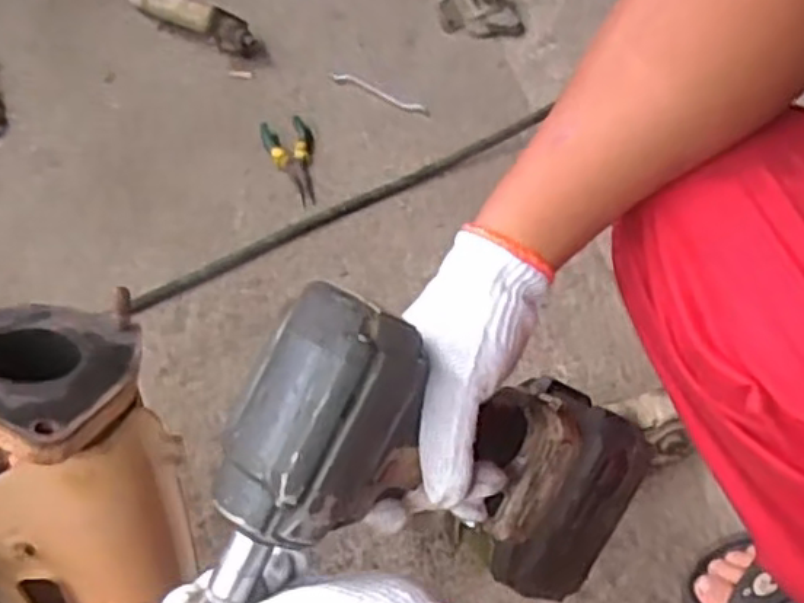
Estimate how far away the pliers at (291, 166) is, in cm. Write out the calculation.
Edge pixels: (292, 117), (312, 206)
Real size across the view ≈ 12.8 cm
Apparent size = sqrt((312 - 292)^2 + (206 - 117)^2) = 91 px
Focal length ≈ 890 px
Distance = focal length * real size / apparent size = 890 * 12.8 / 91 = 125.2 cm
